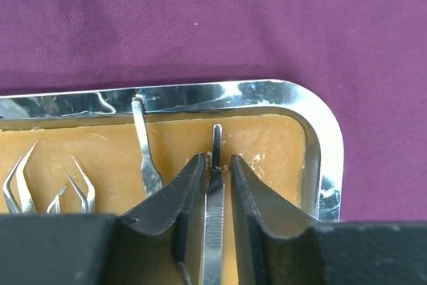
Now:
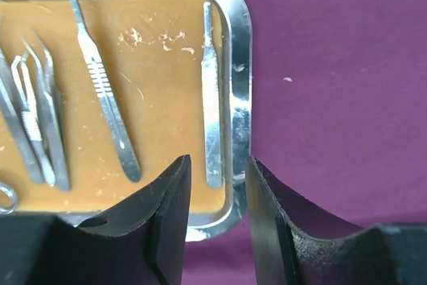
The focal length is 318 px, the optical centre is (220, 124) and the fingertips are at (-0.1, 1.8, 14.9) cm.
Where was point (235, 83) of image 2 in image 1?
[322, 209]
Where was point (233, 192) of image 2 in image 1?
out of view
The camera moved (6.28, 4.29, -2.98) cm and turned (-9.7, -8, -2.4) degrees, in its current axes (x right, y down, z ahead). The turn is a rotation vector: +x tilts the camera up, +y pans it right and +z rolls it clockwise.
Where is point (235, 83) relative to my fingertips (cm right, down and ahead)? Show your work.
In image 1: (322, 209)
Lens distortion: small
Corrected for the turn = (322, 209) rotated by (9.7, 8, 2.4) degrees = (367, 161)
Parallax in x = 367 - 235 = 132 px
Pixels from centre = 367 - 220 = 147 px
Depth = (focal length · move right - pixels from centre · move ahead) / parallax = (318 · 6.28 - 147 · (-2.98)) / 132 = (1997.04 - (-438.06)) / 132 = 2435.1 / 132 = 18.4 cm
Right of the camera = (x - centre x) · depth / focal length = (235 - 220) · 18.4 / 318 = 0.9 cm
Down from the camera = (y - centre y) · depth / focal length = (83 - 124) · 18.4 / 318 = -2.4 cm
From the fingertips = (right, down, depth) - fingertips = (0.9, -2.4, 18.4) - (-0.1, 1.8, 14.9) = (1.0, -4.2, 3.5) cm
If I closed now, would that point be between the fingertips? no
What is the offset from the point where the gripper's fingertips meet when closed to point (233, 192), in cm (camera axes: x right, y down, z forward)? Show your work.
In image 1: out of view, so can't triangulate
Estimated depth ≈ 22.5 cm
Right of the camera = (x - centre x) · depth / focal length = (233 - 220) · 22.5 / 318 = 0.9 cm
Down from the camera = (y - centre y) · depth / focal length = (192 - 124) · 22.5 / 318 = 4.8 cm
From the fingertips = (right, down, depth) - fingertips = (0.9, 4.8, 22.5) - (-0.1, 1.8, 14.9) = (1.0, 3.0, 7.6) cm
If I closed now, would that point be between the fingertips? no
